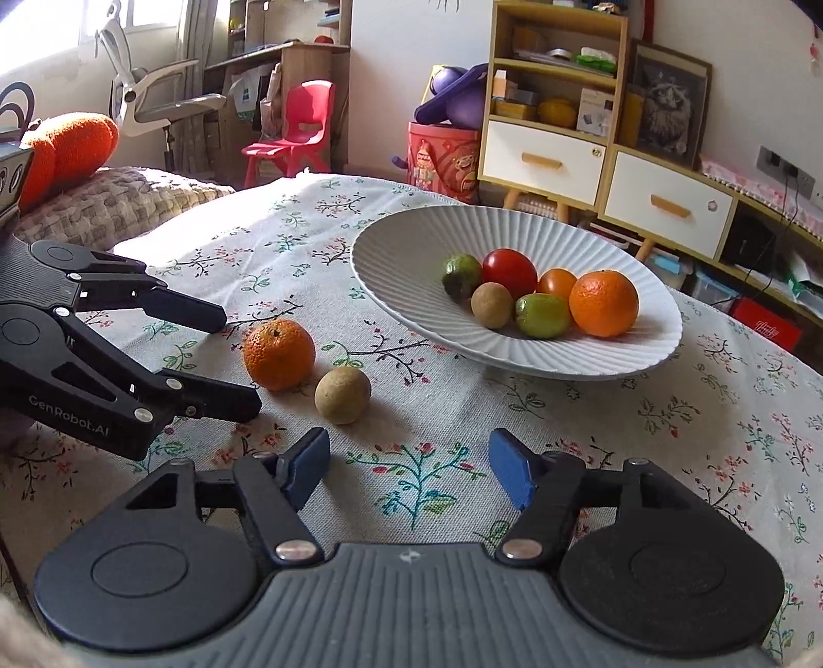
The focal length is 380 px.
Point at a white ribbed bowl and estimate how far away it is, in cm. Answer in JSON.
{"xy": [412, 242], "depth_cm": 26.2}
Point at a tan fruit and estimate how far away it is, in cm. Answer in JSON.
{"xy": [342, 394], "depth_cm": 16.2}
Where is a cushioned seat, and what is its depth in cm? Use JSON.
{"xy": [119, 196], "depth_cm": 33.4}
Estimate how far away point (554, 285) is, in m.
0.227
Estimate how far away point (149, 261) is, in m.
0.286
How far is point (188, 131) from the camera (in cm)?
149.8
